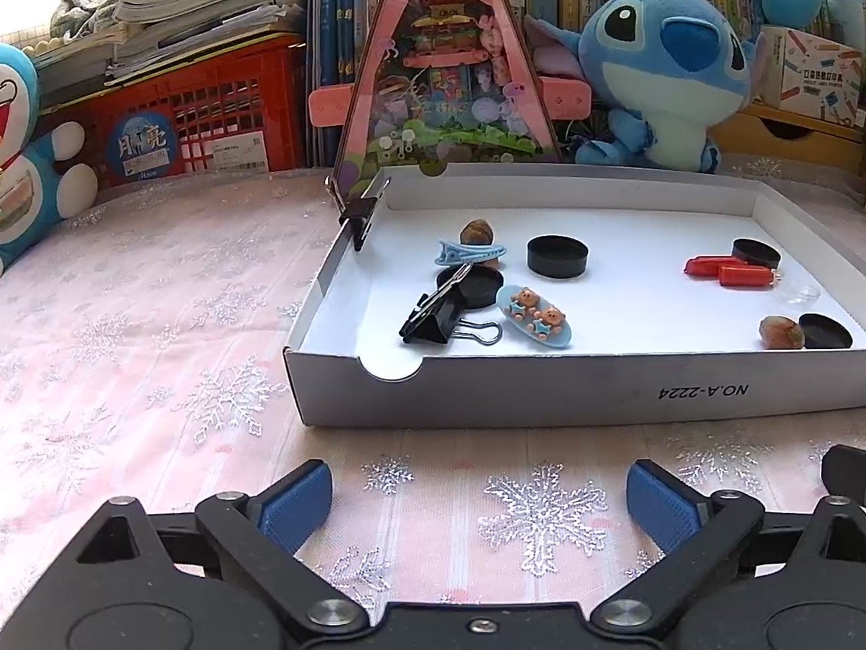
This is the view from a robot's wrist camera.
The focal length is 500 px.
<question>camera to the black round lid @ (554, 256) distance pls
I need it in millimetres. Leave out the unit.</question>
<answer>263</answer>
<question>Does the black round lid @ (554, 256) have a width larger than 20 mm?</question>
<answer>Yes.</answer>
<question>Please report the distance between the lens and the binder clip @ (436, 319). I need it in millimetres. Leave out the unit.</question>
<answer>210</answer>
